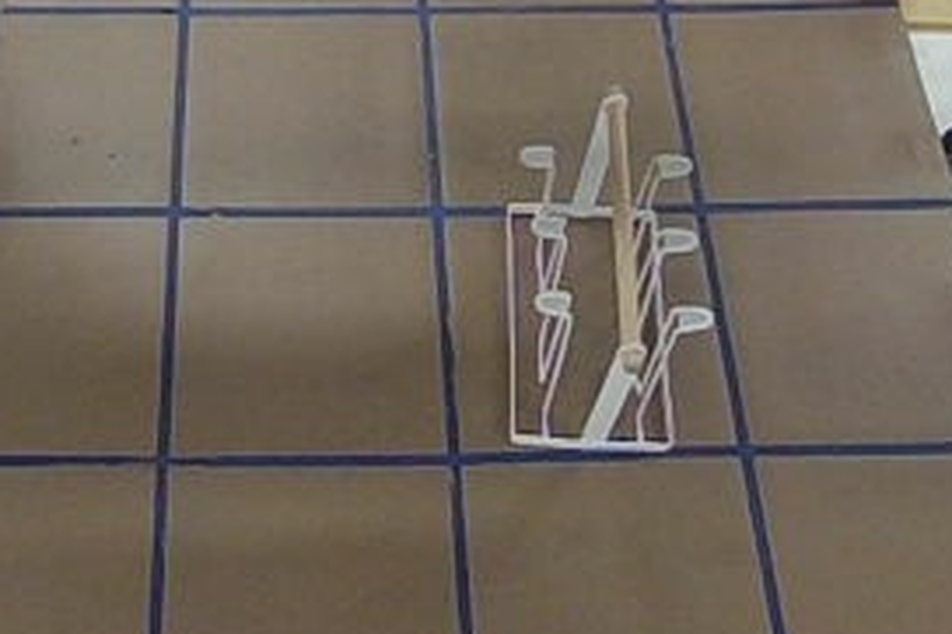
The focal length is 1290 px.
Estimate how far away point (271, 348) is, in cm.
111.1
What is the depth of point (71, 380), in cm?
109.7
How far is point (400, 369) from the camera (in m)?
1.098
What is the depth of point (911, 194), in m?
1.182
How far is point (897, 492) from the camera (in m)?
1.041
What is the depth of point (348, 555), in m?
1.023
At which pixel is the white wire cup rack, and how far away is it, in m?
(593, 331), 1.109 m
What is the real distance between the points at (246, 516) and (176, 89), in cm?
43.5
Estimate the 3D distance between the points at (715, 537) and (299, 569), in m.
0.332
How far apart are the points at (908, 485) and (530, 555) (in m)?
0.315
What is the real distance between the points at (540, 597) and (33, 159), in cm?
60.5
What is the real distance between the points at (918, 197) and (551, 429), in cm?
42.6
